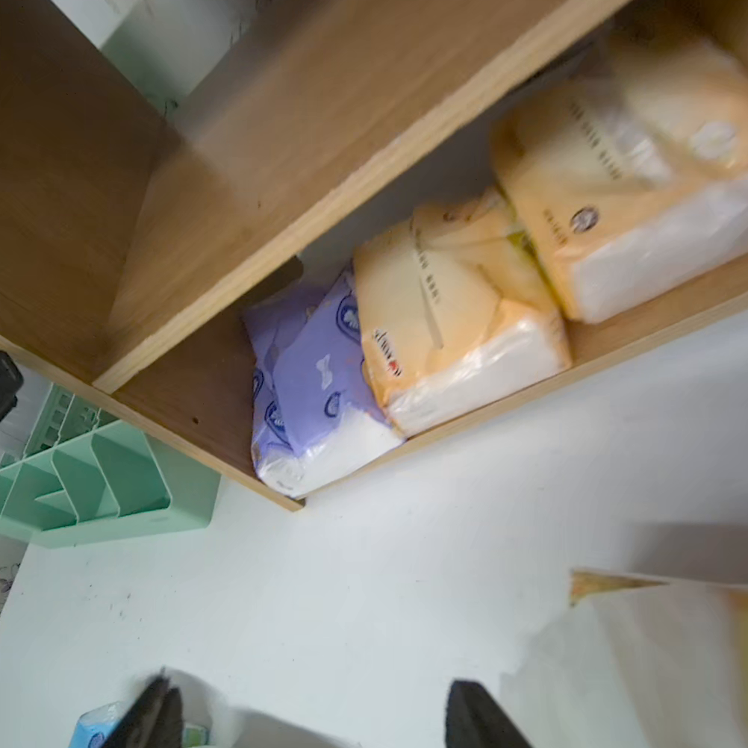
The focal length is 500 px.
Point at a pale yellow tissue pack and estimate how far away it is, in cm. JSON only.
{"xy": [460, 323], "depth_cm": 24.3}
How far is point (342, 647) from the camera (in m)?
0.293
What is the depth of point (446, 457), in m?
0.300
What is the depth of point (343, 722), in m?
0.272
